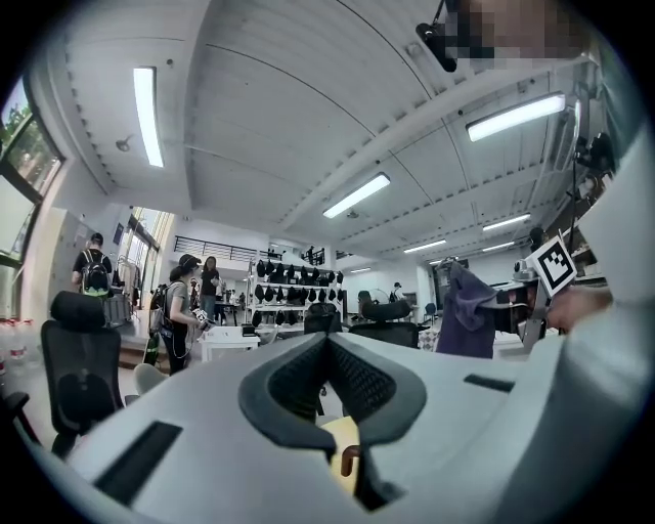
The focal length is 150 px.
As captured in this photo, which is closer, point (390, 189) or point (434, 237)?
point (390, 189)

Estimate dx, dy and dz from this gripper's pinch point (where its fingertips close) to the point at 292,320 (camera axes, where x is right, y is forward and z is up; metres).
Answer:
(-0.634, 2.584, -1.108)

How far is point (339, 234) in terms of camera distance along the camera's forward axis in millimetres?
4220

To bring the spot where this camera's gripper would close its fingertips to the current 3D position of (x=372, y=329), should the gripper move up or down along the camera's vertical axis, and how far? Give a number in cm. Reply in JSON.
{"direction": "down", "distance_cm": 46.2}

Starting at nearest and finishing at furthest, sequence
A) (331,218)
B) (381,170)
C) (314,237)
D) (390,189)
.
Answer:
1. (381,170)
2. (390,189)
3. (331,218)
4. (314,237)

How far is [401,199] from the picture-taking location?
8.431 ft

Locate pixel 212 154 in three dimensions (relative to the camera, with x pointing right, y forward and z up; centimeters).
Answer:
(-146.6, 149.4, 134.4)

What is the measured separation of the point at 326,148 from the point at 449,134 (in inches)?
59.22

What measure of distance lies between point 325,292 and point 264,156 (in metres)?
2.708

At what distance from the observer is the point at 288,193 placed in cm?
248.2

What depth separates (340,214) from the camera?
3157mm

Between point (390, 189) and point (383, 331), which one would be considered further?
point (390, 189)

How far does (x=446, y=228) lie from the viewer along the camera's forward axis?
3577 millimetres

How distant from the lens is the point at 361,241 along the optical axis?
4.507m

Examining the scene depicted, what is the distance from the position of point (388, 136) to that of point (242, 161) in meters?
1.825

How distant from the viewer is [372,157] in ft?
5.151

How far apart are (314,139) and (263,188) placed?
48.12 inches

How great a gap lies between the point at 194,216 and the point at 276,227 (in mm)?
1788

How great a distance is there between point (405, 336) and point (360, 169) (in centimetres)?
188.4

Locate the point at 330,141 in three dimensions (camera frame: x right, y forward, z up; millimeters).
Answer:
(45, 1542, 1351)

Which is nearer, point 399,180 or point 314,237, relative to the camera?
point 399,180

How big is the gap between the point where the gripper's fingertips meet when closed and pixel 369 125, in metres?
1.952

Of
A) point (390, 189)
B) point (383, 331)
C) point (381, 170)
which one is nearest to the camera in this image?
point (383, 331)

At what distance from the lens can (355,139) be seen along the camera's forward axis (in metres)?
1.505

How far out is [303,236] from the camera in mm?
3844

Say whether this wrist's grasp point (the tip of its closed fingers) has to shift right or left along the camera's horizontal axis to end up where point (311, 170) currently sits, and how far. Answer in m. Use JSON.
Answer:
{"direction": "left", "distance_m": 0.211}

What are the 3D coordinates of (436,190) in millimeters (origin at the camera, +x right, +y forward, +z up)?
(1936, 2247, 1182)
